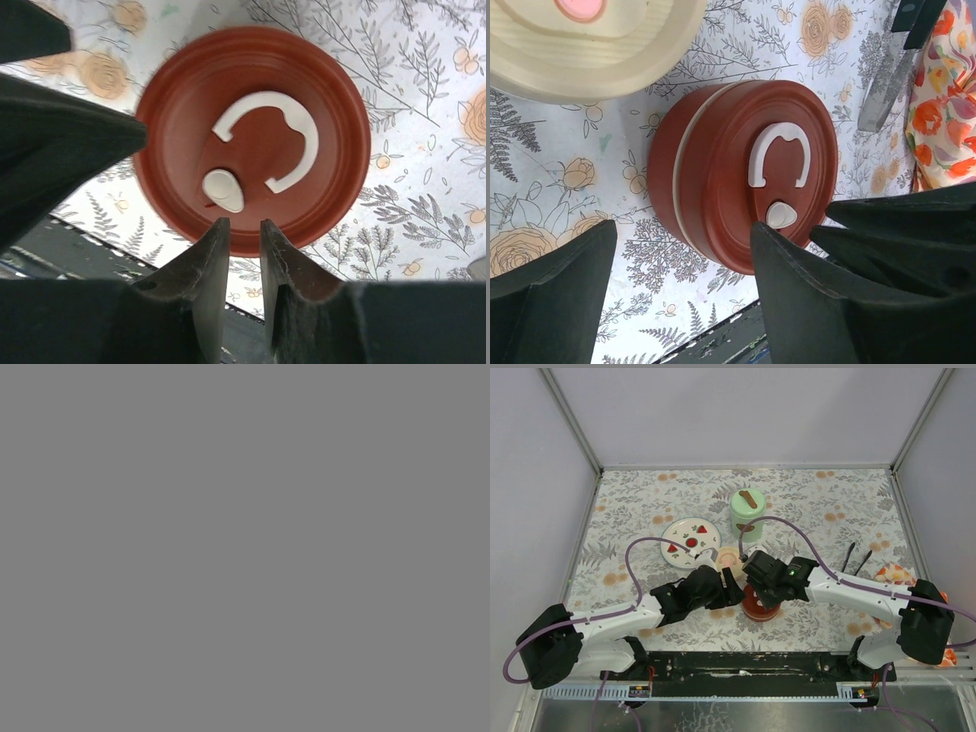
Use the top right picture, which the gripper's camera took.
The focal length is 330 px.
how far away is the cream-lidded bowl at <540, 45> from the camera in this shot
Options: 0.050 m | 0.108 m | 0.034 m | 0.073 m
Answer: 0.108 m
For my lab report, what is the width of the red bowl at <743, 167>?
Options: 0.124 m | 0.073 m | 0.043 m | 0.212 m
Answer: 0.124 m
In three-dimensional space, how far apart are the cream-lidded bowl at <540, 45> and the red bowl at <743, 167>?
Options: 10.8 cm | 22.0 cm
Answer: 10.8 cm
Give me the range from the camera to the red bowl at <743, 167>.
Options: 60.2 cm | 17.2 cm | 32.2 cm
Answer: 17.2 cm
